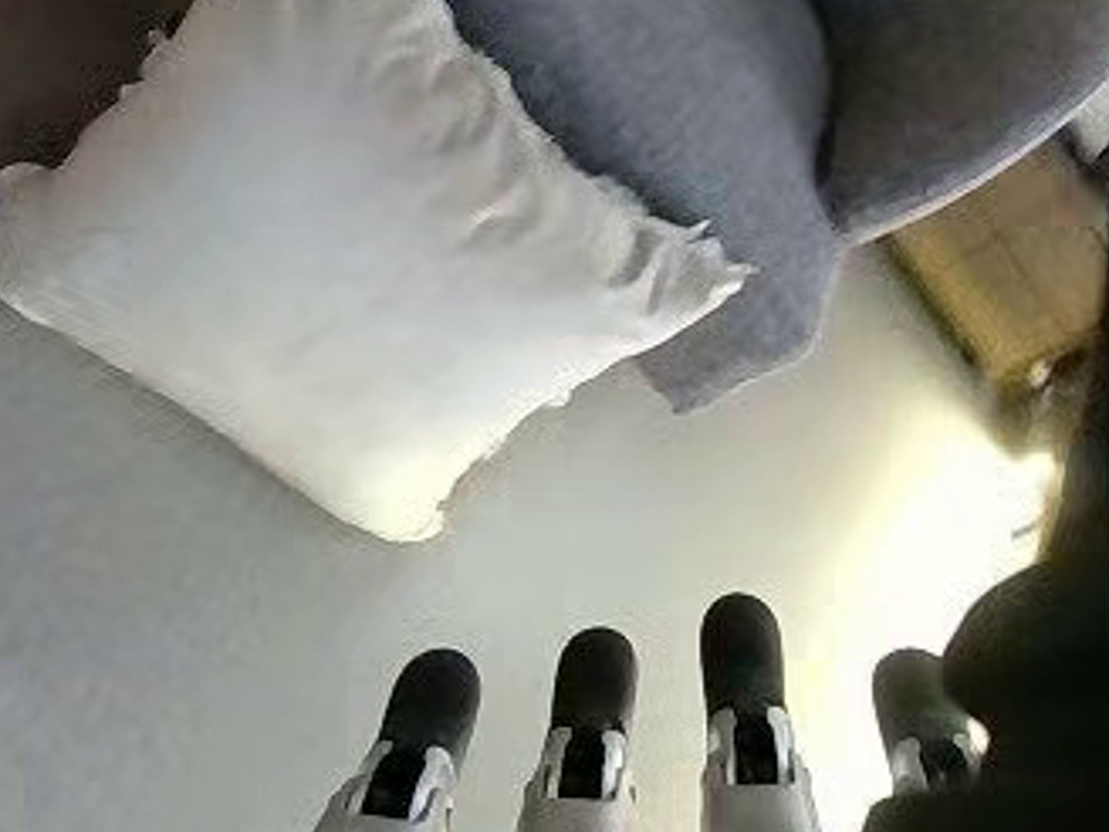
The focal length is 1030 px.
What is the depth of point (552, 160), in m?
0.66
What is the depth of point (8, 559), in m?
0.68
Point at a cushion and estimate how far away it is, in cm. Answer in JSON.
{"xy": [322, 235], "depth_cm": 64.2}
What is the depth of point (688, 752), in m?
1.06
